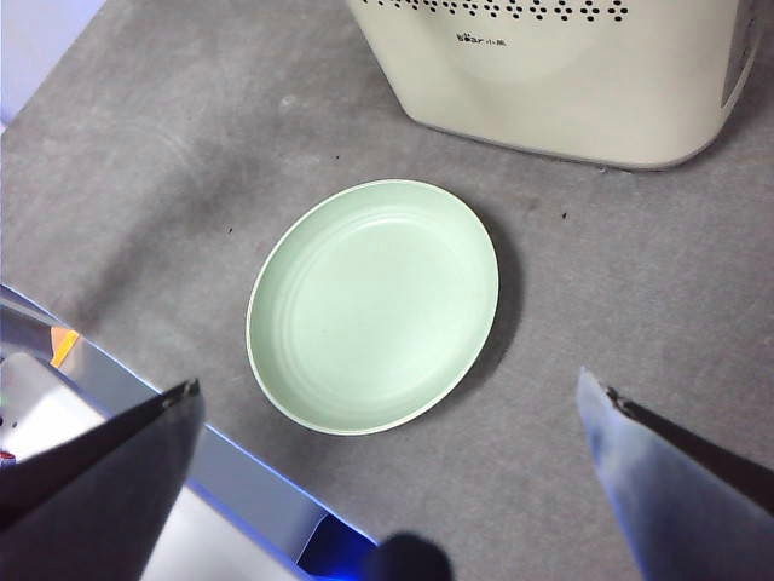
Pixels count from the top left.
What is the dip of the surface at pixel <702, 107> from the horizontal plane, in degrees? 89
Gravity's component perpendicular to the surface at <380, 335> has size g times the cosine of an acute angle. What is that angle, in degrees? 2
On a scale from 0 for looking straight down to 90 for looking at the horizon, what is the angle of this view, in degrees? 33
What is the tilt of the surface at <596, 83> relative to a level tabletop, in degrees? 90
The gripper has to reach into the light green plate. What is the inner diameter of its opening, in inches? 7
